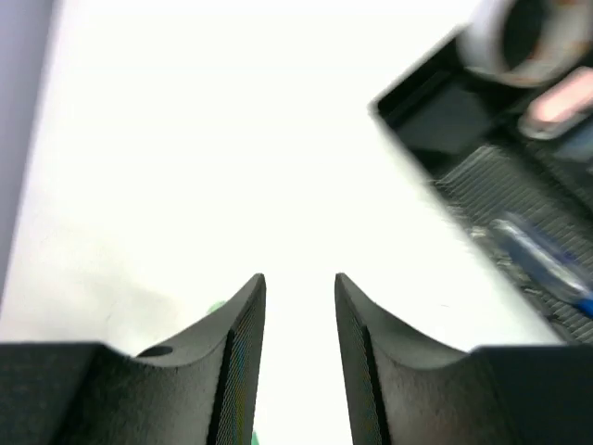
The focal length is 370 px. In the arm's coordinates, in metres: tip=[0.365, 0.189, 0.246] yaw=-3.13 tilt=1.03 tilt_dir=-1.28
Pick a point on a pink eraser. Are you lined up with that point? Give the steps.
Pink eraser: pixel (561, 102)
Going straight down, the gripper lands at: (399, 265)
Error right in the picture ≈ 0.137 m
Error up in the picture ≈ 0.131 m
Picture right, in the arm's axes = (cos(yaw), sin(yaw)) = (cos(-3.13), sin(-3.13)) = (-1.000, -0.012)
Picture up, in the arm's axes = (-sin(yaw), cos(yaw)) = (0.012, -1.000)
Move = error right · picture right + error up · picture up = 0.137 · (-1.000, -0.012) + 0.131 · (0.012, -1.000) = (-0.135, -0.133) m
Goal = tip + move = (0.365, 0.189) + (-0.135, -0.133) = (0.230, 0.056) m
Distance to move = √((-0.135)² + (-0.133)²) = 0.190 m
Lined up (within 0.02 m)? 0.190 ≥ 0.02, so no
